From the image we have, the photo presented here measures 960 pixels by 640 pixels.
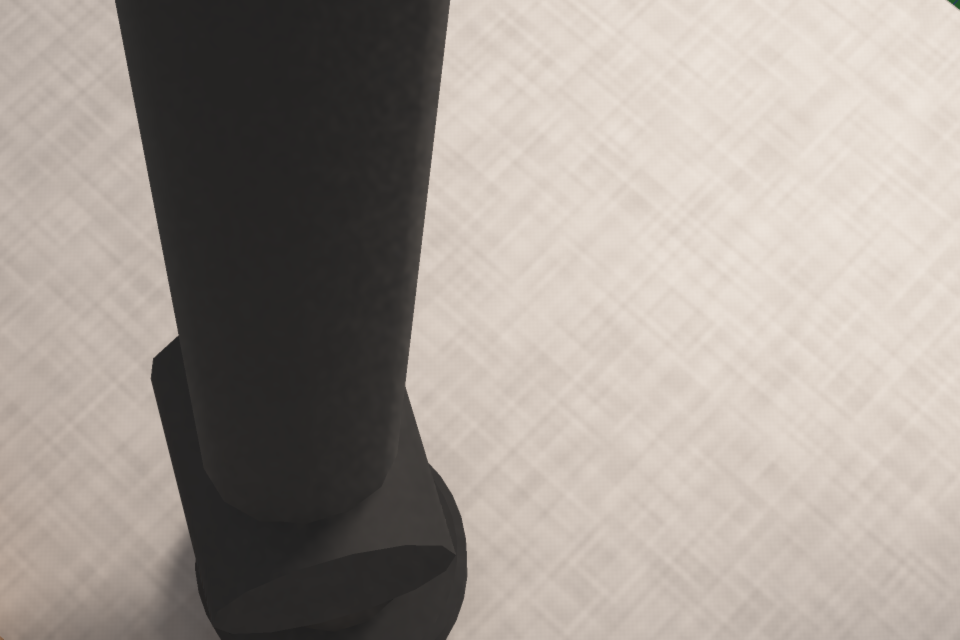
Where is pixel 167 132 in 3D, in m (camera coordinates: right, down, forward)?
(-0.066, -0.040, 0.407)

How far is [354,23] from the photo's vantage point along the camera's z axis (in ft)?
1.161

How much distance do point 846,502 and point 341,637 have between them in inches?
9.37

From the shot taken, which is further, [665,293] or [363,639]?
[665,293]

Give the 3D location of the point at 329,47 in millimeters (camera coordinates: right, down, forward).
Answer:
(-28, -51, 359)

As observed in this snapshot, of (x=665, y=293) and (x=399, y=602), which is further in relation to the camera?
(x=665, y=293)

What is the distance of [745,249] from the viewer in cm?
91.7

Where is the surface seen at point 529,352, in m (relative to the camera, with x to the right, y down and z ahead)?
(0.023, 0.015, 0.900)

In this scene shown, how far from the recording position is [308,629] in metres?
0.819

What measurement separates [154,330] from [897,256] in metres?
0.354

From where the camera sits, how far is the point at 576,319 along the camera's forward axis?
0.905m

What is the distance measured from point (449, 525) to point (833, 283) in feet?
0.732

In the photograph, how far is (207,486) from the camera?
672 mm

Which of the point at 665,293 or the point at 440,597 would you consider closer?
the point at 440,597

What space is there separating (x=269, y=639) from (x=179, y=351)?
183 millimetres

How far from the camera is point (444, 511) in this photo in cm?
83.7

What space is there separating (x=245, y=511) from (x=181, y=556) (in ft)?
0.724

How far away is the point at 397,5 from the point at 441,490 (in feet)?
1.641

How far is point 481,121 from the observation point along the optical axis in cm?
94.2

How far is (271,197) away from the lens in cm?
41.5

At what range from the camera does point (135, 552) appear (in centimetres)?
86.8
